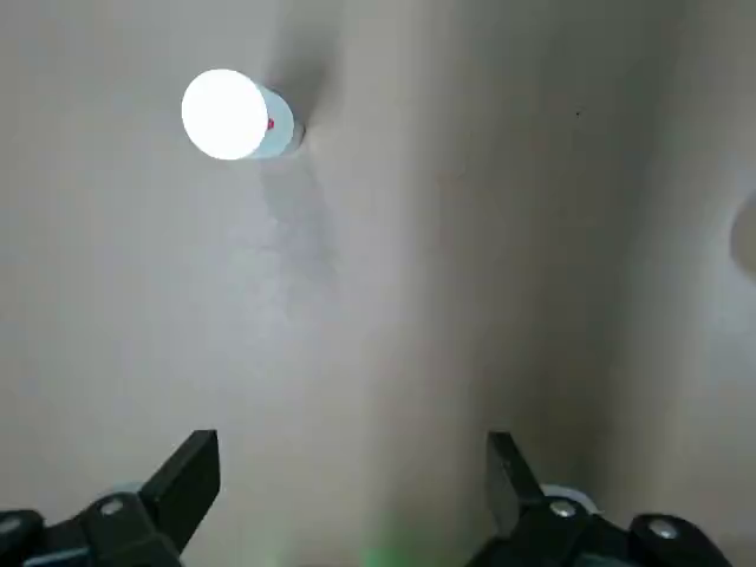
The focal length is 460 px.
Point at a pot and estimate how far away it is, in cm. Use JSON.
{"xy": [230, 116], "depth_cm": 31.3}
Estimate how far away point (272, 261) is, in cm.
52.4
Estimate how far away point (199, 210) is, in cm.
50.6
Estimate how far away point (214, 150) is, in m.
0.320
